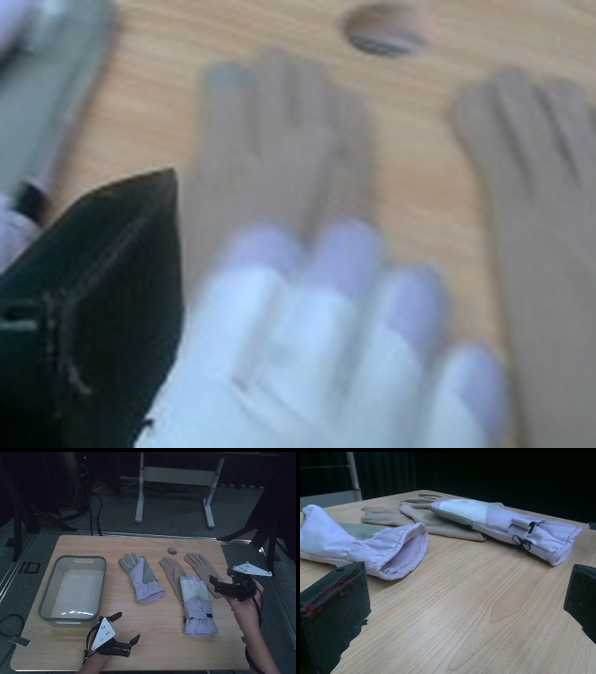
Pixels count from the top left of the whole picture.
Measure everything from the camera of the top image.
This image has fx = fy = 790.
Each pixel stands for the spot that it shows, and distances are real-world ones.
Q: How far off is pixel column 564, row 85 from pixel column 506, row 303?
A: 5.2 in
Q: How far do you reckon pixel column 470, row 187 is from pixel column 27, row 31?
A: 8.8 in
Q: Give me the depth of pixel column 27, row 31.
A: 15.2 in
